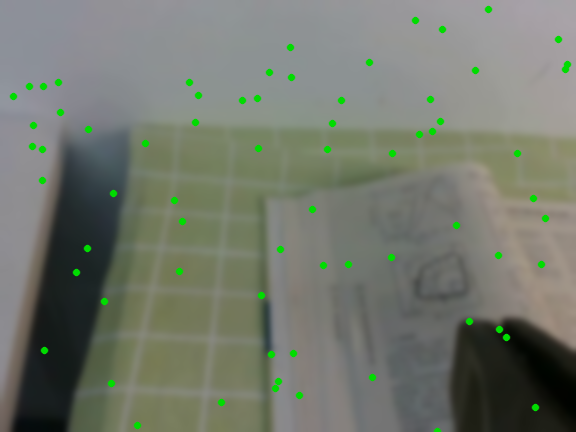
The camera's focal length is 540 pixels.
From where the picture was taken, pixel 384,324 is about 39.9 cm away.
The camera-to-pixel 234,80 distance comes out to 53.3 cm.
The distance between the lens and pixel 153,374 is 37.9 cm.
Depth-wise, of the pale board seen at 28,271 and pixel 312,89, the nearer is the pale board seen at 28,271.
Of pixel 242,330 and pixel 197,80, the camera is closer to pixel 242,330.
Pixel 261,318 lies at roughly 42.1 cm from the camera.
